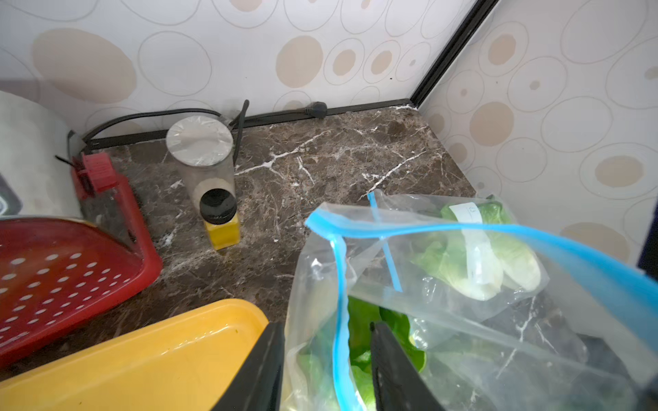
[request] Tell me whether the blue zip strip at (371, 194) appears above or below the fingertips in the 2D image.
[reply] above
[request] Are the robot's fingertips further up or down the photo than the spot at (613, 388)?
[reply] up
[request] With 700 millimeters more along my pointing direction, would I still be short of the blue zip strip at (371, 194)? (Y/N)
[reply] N
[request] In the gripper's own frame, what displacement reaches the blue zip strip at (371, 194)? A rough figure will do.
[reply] 92 millimeters right; 106 millimeters down; 364 millimeters forward
